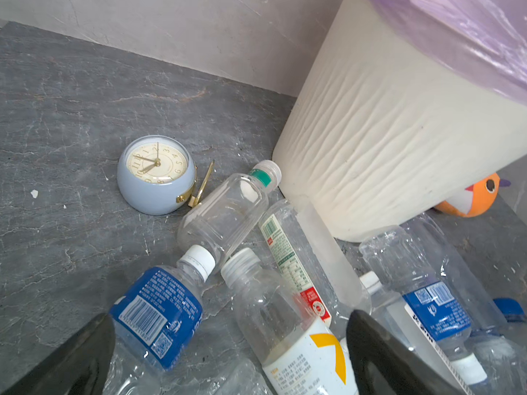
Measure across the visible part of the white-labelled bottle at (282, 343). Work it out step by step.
Real size ~ 6.2 cm
Edges: (258, 357), (322, 321)
Size in pixels = sqrt((322 - 258)**2 + (357 - 321)**2) = 73 px
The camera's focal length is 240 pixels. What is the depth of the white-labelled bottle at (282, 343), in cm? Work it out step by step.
Depth = focal length * real size / size in pixels = 240 * 6.2 / 73 = 20.4 cm
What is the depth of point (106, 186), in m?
0.293
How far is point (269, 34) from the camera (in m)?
0.499
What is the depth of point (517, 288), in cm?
42.0
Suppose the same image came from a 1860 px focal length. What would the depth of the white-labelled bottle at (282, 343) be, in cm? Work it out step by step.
Depth = focal length * real size / size in pixels = 1860 * 6.2 / 73 = 158.0 cm
